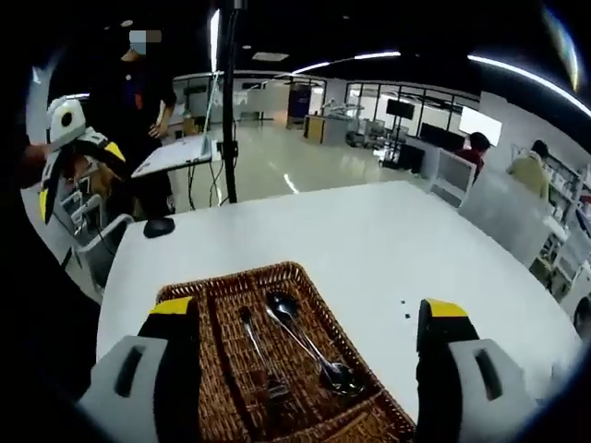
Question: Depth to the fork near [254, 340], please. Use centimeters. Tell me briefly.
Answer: Roughly 23.3cm.

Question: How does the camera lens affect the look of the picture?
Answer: The wide-angle lens bends straight lines and leaves the corners dark.

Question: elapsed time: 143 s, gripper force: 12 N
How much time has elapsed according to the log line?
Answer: The elapsed time is 143 s.

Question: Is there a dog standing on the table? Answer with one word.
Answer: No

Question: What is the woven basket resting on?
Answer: The woven basket is resting on a white table.

